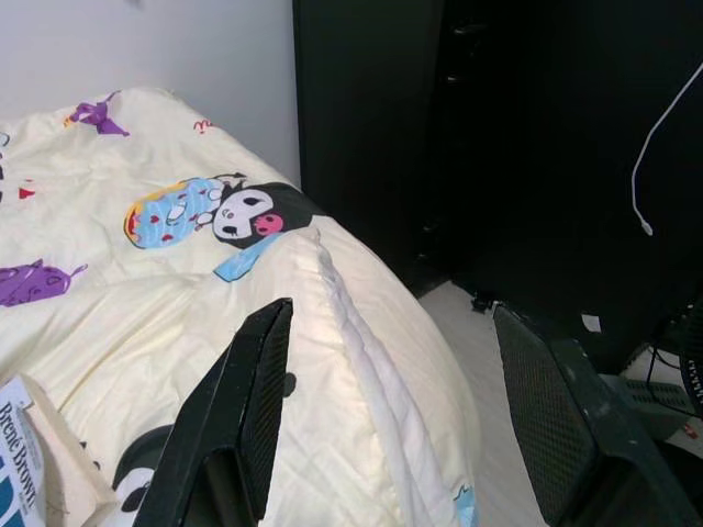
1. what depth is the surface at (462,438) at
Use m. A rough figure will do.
About 0.46 metres
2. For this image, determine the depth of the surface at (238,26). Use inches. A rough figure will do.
About 38 inches
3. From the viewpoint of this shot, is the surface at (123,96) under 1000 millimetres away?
Yep
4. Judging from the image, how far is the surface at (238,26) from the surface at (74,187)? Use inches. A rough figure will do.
About 21 inches
